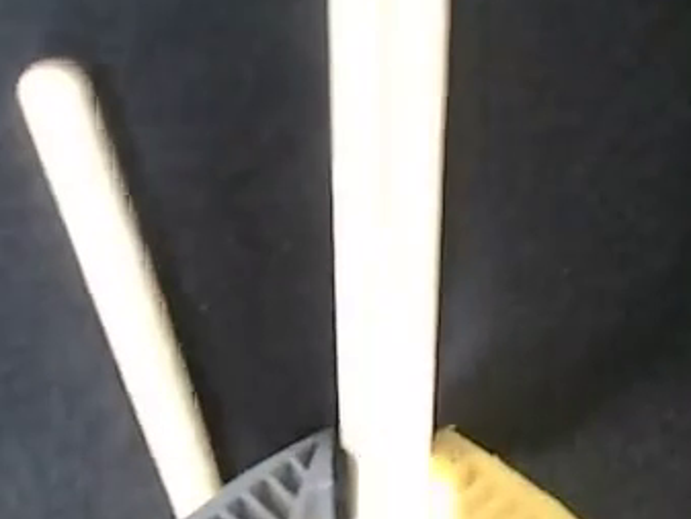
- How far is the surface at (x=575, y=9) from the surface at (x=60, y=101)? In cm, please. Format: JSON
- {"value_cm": 6.0}
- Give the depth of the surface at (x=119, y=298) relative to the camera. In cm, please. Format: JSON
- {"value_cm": 12.4}
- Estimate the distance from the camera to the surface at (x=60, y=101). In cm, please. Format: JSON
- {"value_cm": 11.3}
